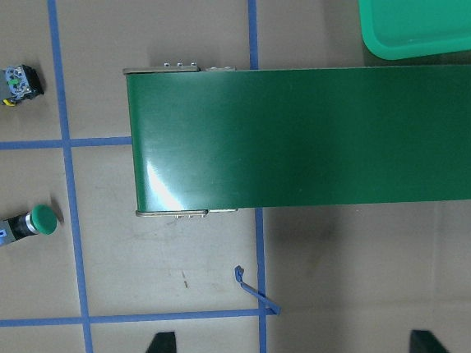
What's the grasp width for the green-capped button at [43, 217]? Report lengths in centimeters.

Around 3.6 centimeters, I'd say.

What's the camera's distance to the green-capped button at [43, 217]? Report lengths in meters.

Estimated at 0.461 meters.

